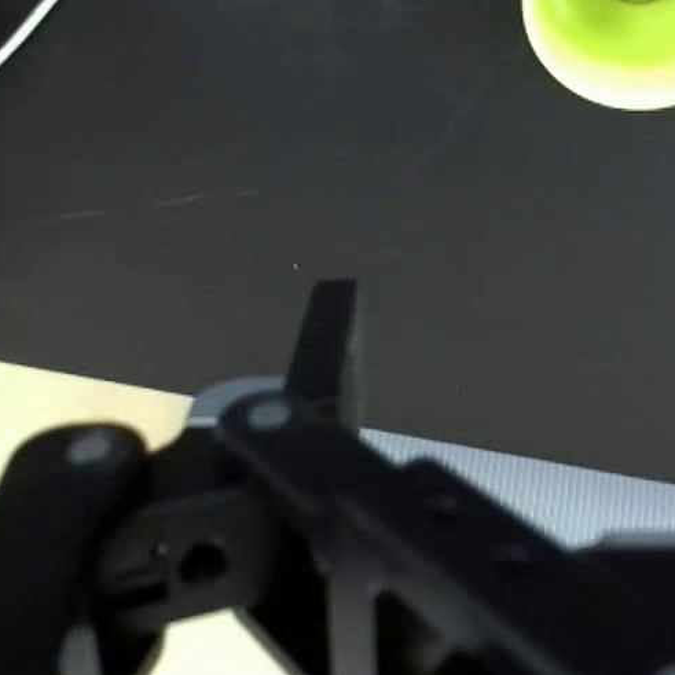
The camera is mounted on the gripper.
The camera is 41.8 cm above the table.
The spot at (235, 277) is 0.0 cm above the table.
